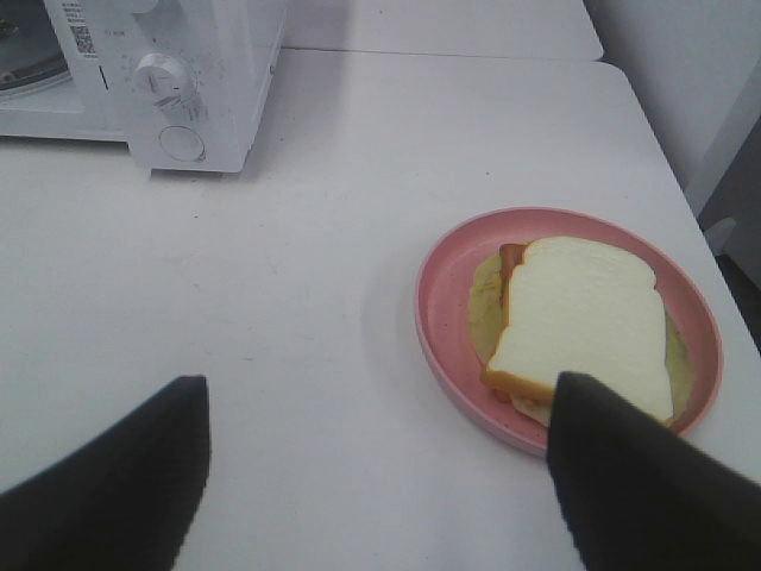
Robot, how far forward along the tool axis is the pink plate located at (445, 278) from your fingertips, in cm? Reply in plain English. To be level with the pink plate located at (445, 278), the gripper must still advance 31.5cm.
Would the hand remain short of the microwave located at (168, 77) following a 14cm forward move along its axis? yes
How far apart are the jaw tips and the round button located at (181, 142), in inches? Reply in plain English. The Euclidean distance from the gripper fingertips to the round button located at (181, 142) is 17.0in.
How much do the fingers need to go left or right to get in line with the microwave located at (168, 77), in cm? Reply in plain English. The lateral offset of the microwave located at (168, 77) from the gripper fingertips is 14.7cm left.
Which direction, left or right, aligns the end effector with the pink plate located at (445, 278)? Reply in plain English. Aligning the TCP with the pink plate located at (445, 278) requires a shift to the right.
